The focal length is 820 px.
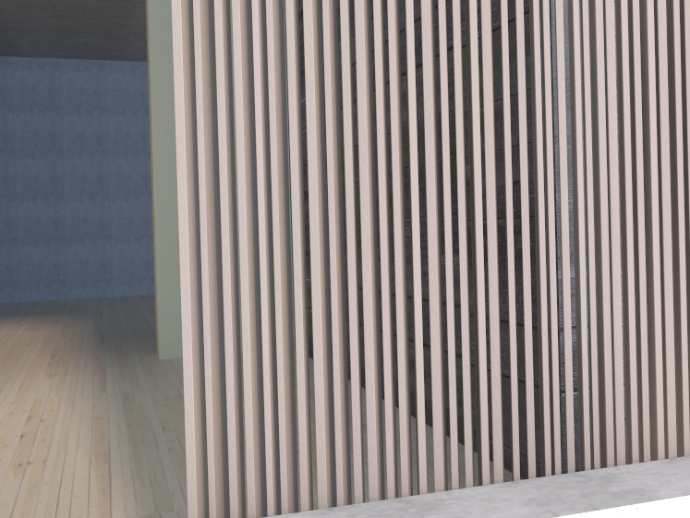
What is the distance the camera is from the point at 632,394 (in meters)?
1.53

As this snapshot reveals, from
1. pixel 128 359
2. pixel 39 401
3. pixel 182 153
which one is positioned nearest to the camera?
pixel 182 153

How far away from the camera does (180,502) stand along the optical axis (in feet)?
7.26

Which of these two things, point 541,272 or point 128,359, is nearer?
point 541,272

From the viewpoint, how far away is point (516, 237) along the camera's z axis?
2254 mm

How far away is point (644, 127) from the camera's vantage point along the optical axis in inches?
61.4

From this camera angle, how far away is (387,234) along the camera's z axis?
1.39 m

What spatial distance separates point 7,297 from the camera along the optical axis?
9431mm

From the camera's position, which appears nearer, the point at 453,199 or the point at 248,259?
the point at 248,259

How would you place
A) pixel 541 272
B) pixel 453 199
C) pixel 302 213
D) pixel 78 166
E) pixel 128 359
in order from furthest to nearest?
pixel 78 166
pixel 128 359
pixel 453 199
pixel 541 272
pixel 302 213

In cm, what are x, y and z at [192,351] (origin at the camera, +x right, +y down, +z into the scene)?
(-24, 14, 129)

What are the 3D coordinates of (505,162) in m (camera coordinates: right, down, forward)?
(0.29, -0.17, 1.44)

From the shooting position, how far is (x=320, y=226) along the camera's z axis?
1.35 metres

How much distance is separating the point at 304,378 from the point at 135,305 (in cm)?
748

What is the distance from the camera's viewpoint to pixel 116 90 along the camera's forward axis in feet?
31.8

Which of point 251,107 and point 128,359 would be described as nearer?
point 251,107

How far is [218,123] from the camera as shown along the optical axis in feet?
4.26

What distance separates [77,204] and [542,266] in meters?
8.86

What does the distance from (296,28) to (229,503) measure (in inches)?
31.2

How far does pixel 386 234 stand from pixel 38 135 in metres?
8.94

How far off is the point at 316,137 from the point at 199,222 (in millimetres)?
234

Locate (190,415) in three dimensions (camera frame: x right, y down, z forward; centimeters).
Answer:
(-24, 24, 130)

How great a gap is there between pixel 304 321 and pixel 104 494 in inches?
49.3
